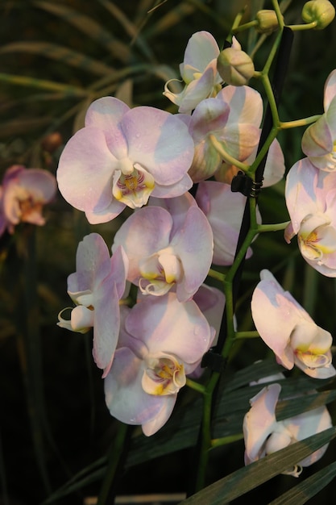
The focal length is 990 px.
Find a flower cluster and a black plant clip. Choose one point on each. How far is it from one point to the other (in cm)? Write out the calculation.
Flower cluster: at (157, 231), depth: about 68.1 cm
Black plant clip: at (246, 185), depth: about 66.8 cm
Difference across the image: about 6.8 cm
Depth difference = 68.1 - 66.8 = 1.3 cm
Total distance = sqrt(difference across the image^2 + depth difference^2) = sqrt(6.8^2 + 1.3^2) = 6.9 cm
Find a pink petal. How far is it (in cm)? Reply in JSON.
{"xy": [276, 317], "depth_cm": 67.3}
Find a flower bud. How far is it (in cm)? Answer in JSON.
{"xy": [234, 65], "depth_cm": 62.9}
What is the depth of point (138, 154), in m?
0.693
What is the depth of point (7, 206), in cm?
100.0
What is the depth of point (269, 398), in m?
0.692
